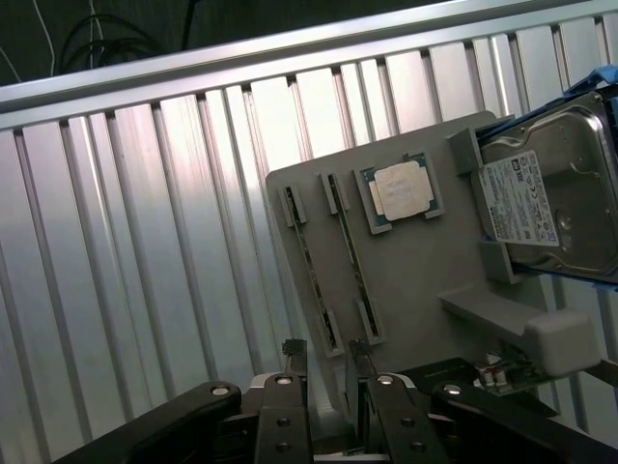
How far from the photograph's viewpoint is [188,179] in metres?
0.332

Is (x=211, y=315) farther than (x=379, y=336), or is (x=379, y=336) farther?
(x=211, y=315)

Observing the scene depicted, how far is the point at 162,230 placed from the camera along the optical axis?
1.089 feet

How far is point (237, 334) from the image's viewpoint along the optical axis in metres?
0.335

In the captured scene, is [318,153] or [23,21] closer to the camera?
[318,153]

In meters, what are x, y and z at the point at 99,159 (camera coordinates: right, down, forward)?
(-0.182, -0.067, 0.330)

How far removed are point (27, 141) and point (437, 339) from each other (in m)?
0.397

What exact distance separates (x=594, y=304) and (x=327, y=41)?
33.9 centimetres

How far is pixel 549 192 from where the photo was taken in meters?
0.227

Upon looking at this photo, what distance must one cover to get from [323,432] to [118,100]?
343 millimetres

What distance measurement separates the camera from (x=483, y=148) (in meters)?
0.288

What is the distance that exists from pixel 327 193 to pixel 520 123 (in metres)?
0.142

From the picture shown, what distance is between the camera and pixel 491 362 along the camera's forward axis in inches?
11.54

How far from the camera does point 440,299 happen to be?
0.326 m

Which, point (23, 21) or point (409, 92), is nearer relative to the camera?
point (409, 92)

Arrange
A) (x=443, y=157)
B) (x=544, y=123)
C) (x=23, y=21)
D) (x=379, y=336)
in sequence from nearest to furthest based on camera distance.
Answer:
(x=544, y=123) → (x=379, y=336) → (x=443, y=157) → (x=23, y=21)

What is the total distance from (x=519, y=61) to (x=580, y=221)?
0.201m

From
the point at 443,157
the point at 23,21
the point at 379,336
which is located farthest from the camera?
the point at 23,21

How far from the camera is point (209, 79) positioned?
1.083ft

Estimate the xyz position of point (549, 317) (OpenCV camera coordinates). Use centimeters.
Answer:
(12.9, 4.3, 20.1)

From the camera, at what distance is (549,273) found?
260 mm

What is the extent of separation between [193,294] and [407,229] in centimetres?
19.4

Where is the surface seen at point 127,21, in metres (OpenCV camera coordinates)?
(-0.576, -0.689, 1.204)
